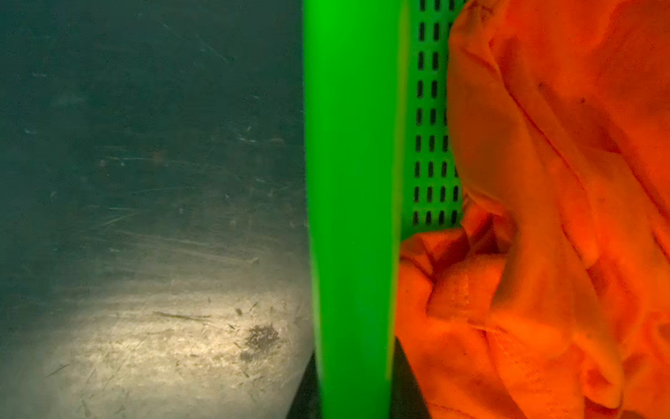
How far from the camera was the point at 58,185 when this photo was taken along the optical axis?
5.70 inches

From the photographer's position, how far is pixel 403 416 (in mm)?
70

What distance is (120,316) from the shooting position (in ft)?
0.539

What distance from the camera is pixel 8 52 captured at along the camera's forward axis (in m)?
0.129

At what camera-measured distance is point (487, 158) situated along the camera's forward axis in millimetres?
117

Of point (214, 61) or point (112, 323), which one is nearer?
point (214, 61)

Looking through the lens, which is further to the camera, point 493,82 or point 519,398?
point 519,398

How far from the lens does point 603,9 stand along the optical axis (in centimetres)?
11.7

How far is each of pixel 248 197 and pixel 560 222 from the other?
0.130m

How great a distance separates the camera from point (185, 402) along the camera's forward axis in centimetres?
18.1

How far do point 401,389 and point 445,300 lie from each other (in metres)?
0.073

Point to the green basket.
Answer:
(353, 115)

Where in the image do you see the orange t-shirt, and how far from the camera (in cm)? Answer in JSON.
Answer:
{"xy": [599, 164], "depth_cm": 11.5}

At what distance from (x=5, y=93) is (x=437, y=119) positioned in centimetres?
18.5

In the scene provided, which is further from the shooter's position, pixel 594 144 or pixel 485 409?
pixel 485 409

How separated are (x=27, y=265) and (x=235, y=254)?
95mm

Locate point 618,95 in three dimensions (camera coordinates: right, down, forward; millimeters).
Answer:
(119, -45, 123)

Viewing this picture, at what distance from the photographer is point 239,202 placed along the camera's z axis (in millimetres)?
152

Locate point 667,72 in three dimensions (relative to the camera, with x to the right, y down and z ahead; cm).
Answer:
(13.3, -5.1, 11.6)
